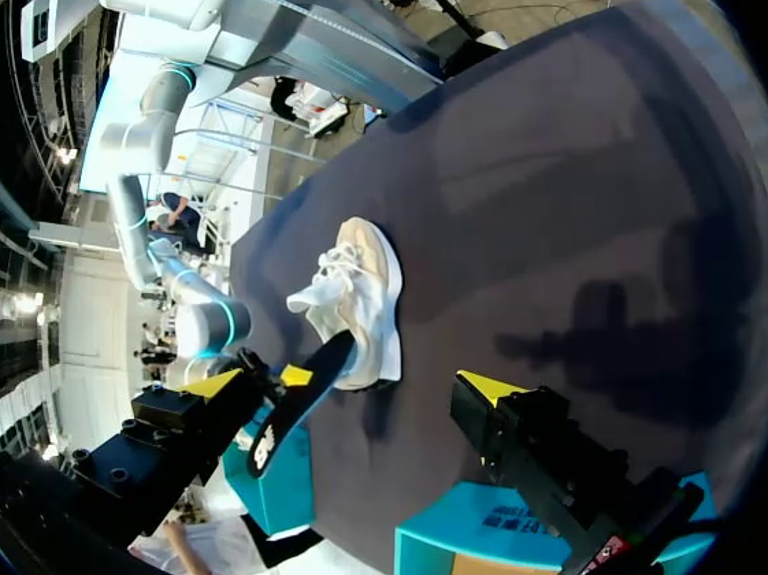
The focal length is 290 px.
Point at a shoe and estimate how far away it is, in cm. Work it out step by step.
Location: (367, 293)
Opposite edges: (286, 303), (396, 303)
Apparent size = 396 - 286 = 110 px
Physical size ≈ 16.8 cm
Distance = focal length × physical size / apparent size = 290 × 16.8 / 110 = 44.3 cm
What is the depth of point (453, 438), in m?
0.340
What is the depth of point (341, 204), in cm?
61.8
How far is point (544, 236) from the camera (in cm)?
29.2
